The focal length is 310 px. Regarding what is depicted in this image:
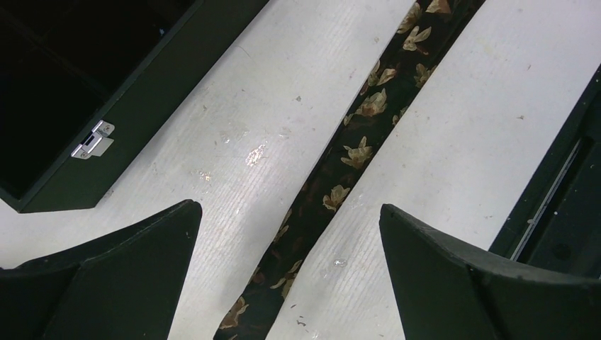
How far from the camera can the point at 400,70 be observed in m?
0.29

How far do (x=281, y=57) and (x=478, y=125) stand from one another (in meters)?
0.20

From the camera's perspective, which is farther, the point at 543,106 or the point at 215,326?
the point at 543,106

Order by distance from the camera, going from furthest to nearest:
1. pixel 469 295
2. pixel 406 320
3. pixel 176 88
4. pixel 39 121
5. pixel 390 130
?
1. pixel 390 130
2. pixel 176 88
3. pixel 39 121
4. pixel 406 320
5. pixel 469 295

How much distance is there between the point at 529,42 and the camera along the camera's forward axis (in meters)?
0.29

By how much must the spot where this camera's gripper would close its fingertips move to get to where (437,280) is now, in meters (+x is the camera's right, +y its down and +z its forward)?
(0.044, 0.013, -0.064)

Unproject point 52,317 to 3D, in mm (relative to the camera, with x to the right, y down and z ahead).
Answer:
(-51, 30, 63)

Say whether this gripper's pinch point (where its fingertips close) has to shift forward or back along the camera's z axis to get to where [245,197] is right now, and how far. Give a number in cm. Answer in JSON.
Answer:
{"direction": "forward", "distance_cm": 12.6}

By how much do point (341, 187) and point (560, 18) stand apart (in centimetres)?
27.4

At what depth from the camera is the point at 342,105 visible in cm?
28.5

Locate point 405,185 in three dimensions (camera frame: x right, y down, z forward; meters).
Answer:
(0.097, 0.010, 0.281)

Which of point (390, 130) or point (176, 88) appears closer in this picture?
point (176, 88)

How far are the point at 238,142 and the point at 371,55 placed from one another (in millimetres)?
149

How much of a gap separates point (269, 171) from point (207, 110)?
0.261 ft

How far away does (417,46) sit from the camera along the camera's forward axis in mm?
289

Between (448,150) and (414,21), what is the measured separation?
0.13 metres

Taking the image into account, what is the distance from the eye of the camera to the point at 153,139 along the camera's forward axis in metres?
0.28

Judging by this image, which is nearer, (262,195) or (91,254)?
(91,254)

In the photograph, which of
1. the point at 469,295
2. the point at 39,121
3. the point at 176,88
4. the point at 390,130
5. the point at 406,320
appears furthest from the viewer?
the point at 390,130

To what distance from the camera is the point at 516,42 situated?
29.4 centimetres

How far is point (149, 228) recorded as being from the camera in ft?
0.34

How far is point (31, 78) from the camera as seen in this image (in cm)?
21.5

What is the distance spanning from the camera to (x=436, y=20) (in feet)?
0.95

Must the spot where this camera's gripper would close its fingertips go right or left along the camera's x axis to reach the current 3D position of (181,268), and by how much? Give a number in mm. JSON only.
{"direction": "left", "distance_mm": 44}

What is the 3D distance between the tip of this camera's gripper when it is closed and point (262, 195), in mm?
130

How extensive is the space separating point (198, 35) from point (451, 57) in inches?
9.06

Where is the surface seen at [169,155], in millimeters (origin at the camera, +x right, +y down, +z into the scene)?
(-117, -17, 276)
